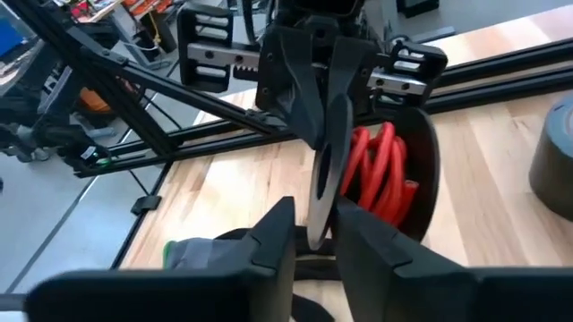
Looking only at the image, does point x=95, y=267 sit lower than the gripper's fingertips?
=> yes
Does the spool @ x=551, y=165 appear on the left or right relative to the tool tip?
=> right
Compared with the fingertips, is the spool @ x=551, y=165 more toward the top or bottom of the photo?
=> top
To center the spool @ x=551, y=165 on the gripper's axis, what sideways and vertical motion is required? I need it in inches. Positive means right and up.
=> (8.5, -1.4)
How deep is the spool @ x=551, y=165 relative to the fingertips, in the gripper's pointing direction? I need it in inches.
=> 5.2
